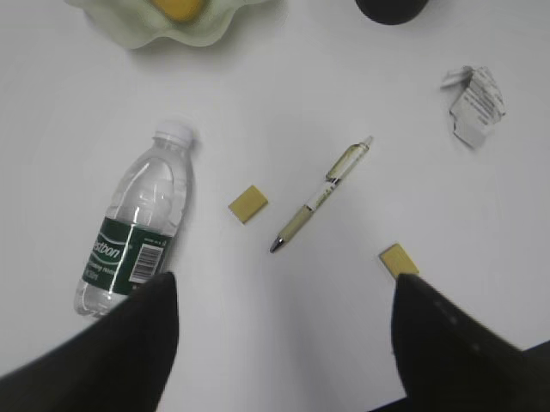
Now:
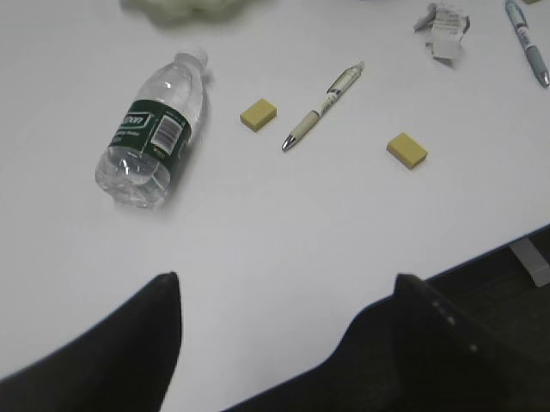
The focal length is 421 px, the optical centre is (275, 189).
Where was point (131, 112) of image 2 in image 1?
[105, 235]
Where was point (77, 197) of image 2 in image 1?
[59, 295]
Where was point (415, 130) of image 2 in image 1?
[412, 234]
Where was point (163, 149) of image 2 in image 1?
[142, 283]
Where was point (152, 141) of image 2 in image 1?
[131, 279]
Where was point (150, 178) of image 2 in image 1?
hidden
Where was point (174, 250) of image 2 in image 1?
hidden
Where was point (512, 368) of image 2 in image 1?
on the gripper
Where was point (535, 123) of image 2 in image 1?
[541, 236]
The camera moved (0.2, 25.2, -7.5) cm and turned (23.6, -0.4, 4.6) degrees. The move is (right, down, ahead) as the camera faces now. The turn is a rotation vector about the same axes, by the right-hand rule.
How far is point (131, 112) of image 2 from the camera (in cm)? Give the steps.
Match in image 1: (105, 235)
Lens distortion: small
With the camera's turn undone = (105, 235) rotated by (-23.6, 0.4, -4.6) degrees = (95, 447)
Disparity in y = 447 − 112 = 335 px
Pixels from centre = 447 − 189 = 258 px
Depth = (focal length × move down − pixels from centre × move ahead) / disparity = (421 × 25.2 − 258 × (-7.5)) / 335 = (10609.2 − (-1935)) / 335 = 12544.2 / 335 = 37.4 cm
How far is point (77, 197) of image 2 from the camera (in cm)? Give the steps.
Match in image 1: (59, 295)
Lens distortion: small
With the camera's turn undone = (59, 295) rotated by (-23.6, 0.4, -4.6) degrees = (31, 537)
Disparity in y = 537 − 197 = 340 px
Pixels from centre = 537 − 189 = 348 px
Depth = (focal length × move down − pixels from centre × move ahead) / disparity = (421 × 25.2 − 348 × (-7.5)) / 340 = (10609.2 − (-2610)) / 340 = 13219.2 / 340 = 38.9 cm
